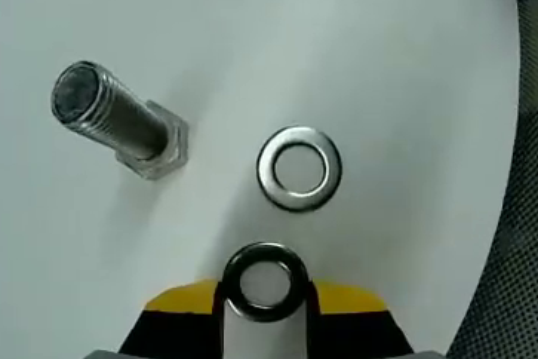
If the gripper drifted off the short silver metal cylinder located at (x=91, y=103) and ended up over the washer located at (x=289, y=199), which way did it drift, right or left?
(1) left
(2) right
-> 2
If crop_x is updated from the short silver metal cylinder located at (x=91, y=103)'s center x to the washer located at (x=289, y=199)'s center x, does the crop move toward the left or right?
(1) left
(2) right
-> 2
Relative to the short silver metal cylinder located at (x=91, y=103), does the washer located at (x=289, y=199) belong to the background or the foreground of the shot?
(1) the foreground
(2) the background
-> 2
